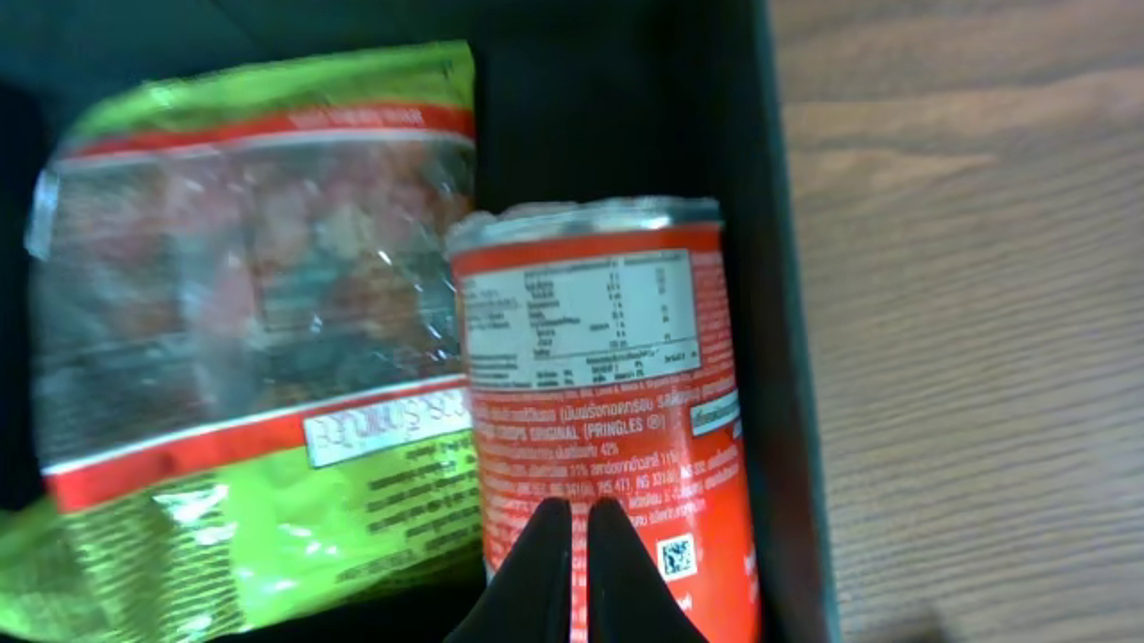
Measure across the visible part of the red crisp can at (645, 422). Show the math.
Actual size ≈ 5.7 cm
Endpoints: (476, 440), (739, 413)
Size in pixels = √((739 − 476)² + (440 − 413)²) = 264 px
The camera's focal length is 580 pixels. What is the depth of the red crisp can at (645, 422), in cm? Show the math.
Depth = focal length × actual size / size in pixels = 580 × 5.7 / 264 = 12.5 cm
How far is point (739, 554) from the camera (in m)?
0.121
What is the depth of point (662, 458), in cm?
11.5
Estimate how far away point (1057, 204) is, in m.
0.186
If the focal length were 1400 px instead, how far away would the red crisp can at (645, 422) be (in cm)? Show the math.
Depth = focal length × actual size / size in pixels = 1400 × 5.7 / 264 = 30.2 cm
